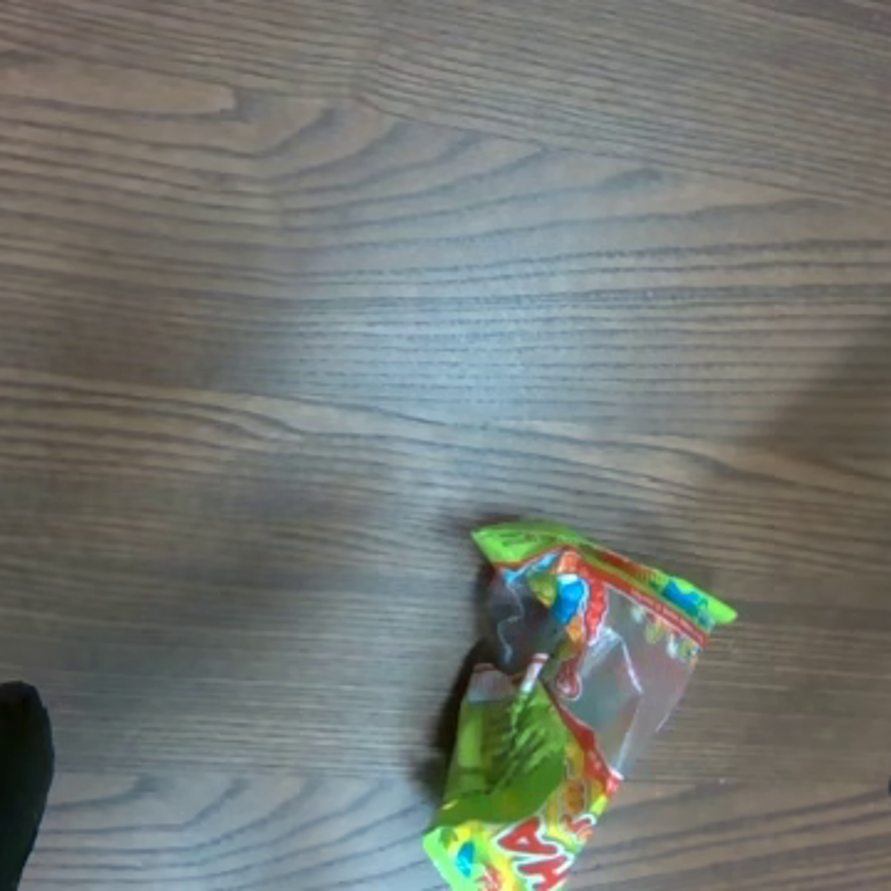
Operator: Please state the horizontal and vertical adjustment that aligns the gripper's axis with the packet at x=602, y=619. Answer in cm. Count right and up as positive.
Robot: (+5.4, -11.9)
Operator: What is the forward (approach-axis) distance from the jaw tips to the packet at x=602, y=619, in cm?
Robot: 17.3
